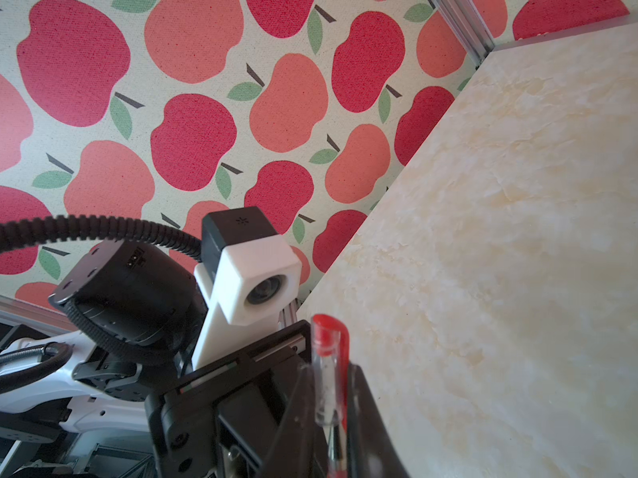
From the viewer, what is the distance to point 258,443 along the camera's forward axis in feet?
0.41

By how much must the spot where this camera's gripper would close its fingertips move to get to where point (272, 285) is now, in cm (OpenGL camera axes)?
(-2.5, 2.6, -3.2)

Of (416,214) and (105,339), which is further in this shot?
(416,214)

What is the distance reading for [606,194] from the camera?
0.27 metres

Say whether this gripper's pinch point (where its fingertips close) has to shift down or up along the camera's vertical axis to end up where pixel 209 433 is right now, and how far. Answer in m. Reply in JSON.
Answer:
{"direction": "down", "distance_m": 0.045}

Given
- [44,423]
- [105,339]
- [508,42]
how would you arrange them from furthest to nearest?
1. [508,42]
2. [44,423]
3. [105,339]

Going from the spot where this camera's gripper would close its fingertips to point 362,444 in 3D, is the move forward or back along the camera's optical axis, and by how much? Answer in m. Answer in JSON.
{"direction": "back", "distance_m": 0.034}

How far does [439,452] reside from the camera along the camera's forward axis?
295mm

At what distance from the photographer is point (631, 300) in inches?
8.80

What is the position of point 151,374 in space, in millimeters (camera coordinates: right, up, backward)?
(-135, -103, -229)

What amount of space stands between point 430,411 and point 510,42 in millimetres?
657

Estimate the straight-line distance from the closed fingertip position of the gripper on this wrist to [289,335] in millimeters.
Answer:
92

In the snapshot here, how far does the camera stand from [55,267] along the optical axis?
23.46 inches

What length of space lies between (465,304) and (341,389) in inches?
12.29

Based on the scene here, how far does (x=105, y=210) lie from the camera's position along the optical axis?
56.4 cm

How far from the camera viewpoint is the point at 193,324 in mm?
205

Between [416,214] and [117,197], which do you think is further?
[117,197]

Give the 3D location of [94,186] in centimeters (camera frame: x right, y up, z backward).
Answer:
(-43.8, 9.8, -54.1)

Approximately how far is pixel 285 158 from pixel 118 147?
12.44 inches

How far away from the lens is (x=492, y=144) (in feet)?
1.38

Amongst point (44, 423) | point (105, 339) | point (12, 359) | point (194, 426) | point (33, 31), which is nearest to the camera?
point (194, 426)

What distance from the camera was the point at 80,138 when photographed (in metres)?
0.50

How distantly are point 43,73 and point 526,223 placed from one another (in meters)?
0.76

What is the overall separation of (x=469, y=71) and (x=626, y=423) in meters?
0.66

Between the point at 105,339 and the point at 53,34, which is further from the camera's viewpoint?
the point at 53,34

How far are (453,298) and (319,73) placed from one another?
472 millimetres

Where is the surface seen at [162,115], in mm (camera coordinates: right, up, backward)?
(-295, 221, -513)
